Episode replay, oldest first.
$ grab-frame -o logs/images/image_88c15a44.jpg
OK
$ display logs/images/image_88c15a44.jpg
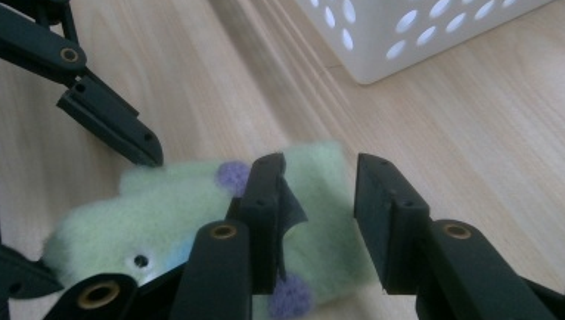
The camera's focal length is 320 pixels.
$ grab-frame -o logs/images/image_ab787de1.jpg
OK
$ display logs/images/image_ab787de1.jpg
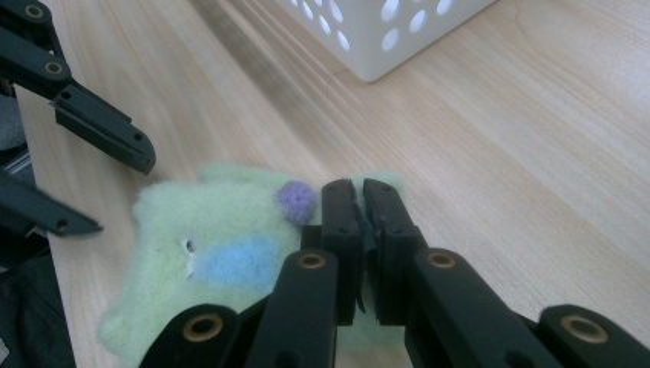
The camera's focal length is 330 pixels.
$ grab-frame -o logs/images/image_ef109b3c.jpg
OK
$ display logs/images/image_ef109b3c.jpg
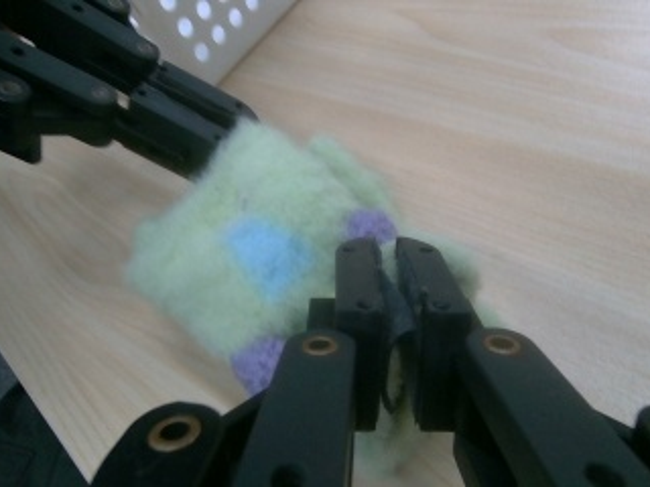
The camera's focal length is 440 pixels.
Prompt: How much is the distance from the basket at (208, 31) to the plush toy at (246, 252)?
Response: The distance separating the basket at (208, 31) and the plush toy at (246, 252) is roughly 19.1 centimetres.

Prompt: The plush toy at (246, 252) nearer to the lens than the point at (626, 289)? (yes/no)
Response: Yes.

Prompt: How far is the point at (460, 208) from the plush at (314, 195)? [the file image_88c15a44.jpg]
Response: In the real scene, the point at (460, 208) and the plush at (314, 195) are separated by 6.4 centimetres, point to point.

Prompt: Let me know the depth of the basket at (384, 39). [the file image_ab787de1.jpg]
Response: Along the camera's viewing axis, the basket at (384, 39) is 13.8 centimetres out.

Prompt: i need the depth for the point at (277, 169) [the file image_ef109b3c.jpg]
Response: The distance between the lens and the point at (277, 169) is 12.4 centimetres.

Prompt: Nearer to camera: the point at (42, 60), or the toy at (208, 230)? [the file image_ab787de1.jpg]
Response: Of the point at (42, 60) and the toy at (208, 230), the camera is closer to the toy at (208, 230).

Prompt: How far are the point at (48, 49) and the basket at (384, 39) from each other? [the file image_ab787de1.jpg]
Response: The estimated distance from the basket at (384, 39) to the point at (48, 49) is 13.5 centimetres.

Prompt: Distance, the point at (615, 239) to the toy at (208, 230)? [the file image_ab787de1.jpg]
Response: The estimated distance from the toy at (208, 230) to the point at (615, 239) is 13.4 centimetres.

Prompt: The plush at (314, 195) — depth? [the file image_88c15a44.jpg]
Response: Looking through the camera, the plush at (314, 195) is about 10.6 centimetres away.

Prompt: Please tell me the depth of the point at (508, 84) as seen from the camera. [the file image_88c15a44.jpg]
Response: The depth of the point at (508, 84) is 14.4 centimetres.

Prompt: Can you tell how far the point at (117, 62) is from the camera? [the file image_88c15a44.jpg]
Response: The range from the camera to the point at (117, 62) is 17.1 centimetres.

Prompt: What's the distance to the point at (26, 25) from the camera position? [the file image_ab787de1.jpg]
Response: The point at (26, 25) appears at a camera distance of 12.5 centimetres.

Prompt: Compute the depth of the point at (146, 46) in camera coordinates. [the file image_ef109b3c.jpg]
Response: From where the picture was taken, the point at (146, 46) is about 15.7 centimetres away.

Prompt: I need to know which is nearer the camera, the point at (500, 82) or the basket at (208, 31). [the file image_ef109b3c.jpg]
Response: The nearer to the camera, of the point at (500, 82) and the basket at (208, 31), is the point at (500, 82).

